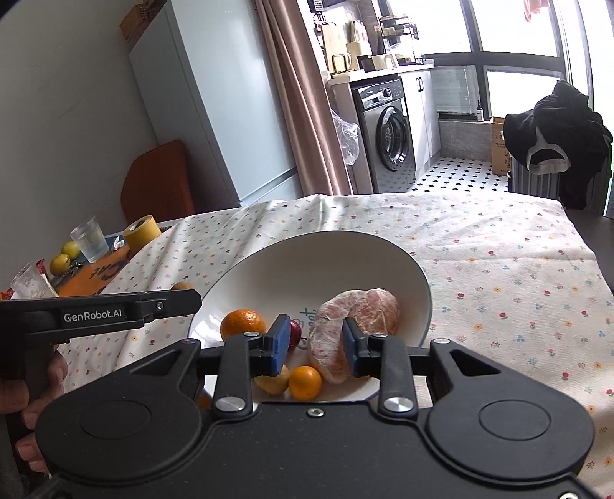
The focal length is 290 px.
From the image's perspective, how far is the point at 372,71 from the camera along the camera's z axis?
140.9cm

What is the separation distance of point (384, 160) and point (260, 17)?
3.677ft

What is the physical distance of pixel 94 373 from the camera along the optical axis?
0.834ft

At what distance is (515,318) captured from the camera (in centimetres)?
19.3

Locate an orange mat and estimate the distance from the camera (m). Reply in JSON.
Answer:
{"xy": [96, 272], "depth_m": 0.517}

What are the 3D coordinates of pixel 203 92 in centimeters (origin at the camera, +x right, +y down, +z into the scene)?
(-38.0, -54.7, 81.2)

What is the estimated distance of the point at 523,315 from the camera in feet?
0.63

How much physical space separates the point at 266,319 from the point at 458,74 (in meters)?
2.75

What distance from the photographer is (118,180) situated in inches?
43.24

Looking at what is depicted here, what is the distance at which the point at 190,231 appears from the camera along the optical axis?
1.704 ft

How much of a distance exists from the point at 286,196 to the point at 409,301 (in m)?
1.04

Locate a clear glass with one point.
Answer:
[89, 239]

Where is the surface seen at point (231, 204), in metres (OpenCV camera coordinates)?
(-0.321, -0.190, 1.067)

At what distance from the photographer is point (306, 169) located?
121.3 cm

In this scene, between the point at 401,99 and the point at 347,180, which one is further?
the point at 401,99

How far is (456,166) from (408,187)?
65.3 cm

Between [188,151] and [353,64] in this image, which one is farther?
[353,64]

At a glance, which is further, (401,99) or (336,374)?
(401,99)

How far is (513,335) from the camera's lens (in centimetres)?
18.2

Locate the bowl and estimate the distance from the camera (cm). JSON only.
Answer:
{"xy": [345, 245], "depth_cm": 29.1}
